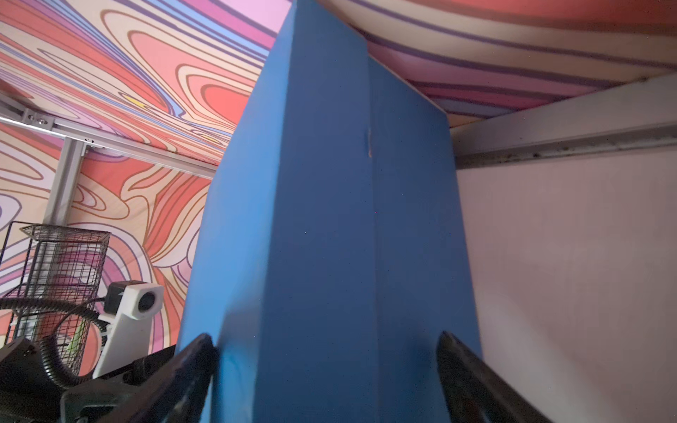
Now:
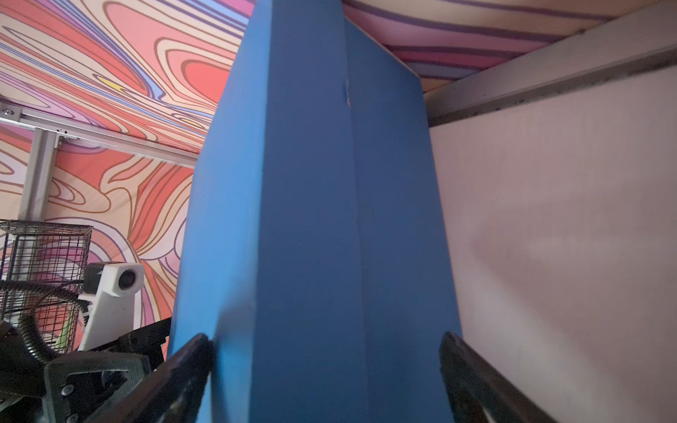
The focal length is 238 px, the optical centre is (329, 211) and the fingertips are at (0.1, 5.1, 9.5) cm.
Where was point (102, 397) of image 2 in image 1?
out of view
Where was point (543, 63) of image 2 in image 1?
[594, 109]
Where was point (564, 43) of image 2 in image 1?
[621, 90]
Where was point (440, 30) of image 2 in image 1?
[473, 69]
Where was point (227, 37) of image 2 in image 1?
[247, 67]
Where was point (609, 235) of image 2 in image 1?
out of view
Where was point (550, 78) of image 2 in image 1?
[602, 129]
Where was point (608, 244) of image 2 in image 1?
out of view
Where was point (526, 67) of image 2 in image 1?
[573, 112]
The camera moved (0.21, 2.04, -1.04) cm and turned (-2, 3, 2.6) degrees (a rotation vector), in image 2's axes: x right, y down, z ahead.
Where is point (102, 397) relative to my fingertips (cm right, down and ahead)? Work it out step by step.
Same point in image 1: out of view, so can't triangulate
Estimated depth ≈ 20.3 cm
Right of the camera ≈ -19.5 cm
Down from the camera ≈ 14.9 cm
Offset = (right, down, depth) - fingertips = (-19.5, 14.9, 20.3) - (0.1, 5.1, 9.5) = (-19.6, 9.8, 10.8) cm
Between the fingers? no
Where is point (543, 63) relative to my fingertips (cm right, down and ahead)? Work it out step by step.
Same point in image 1: (594, 109)
Lens distortion: small, but non-square pixels can throw off triangulation
Estimated depth ≈ 12.6 cm
Right of the camera ≈ 11.4 cm
Down from the camera ≈ -7.3 cm
Offset = (right, down, depth) - fingertips = (11.4, -7.3, 12.6) - (0.1, 5.1, 9.5) = (11.3, -12.4, 3.1) cm
Between the fingers? no
